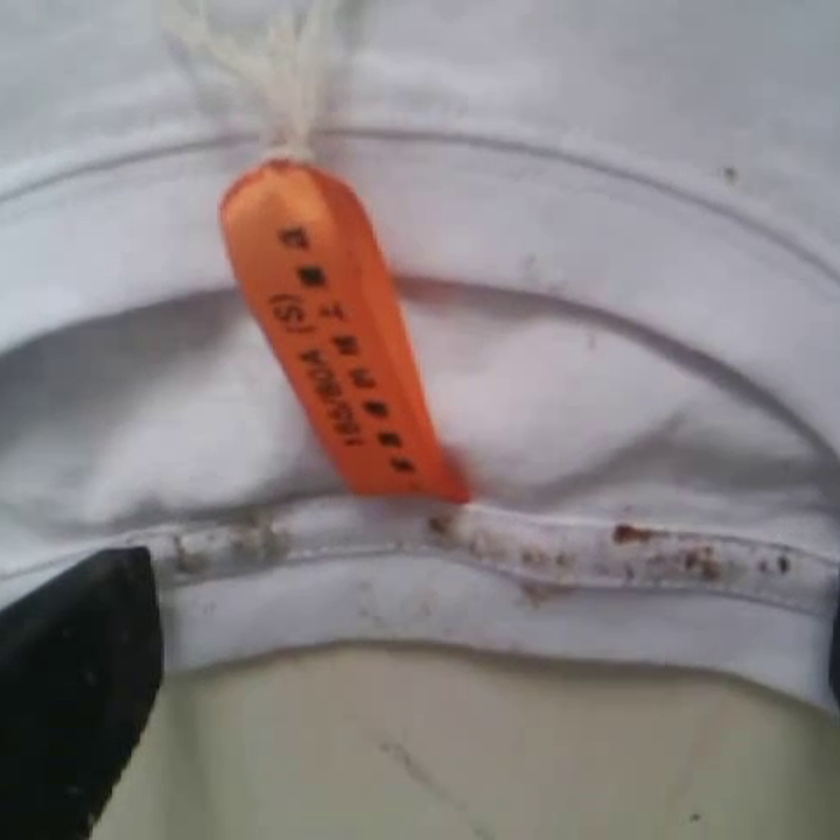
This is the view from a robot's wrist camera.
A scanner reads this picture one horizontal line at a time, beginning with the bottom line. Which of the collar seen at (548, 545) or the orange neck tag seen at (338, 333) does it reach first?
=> the collar
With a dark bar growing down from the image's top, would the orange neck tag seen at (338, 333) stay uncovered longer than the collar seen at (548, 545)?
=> no
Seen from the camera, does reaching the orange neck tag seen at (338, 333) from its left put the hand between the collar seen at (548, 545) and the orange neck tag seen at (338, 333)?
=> no
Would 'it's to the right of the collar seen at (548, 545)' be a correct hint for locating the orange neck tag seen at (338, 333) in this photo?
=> no
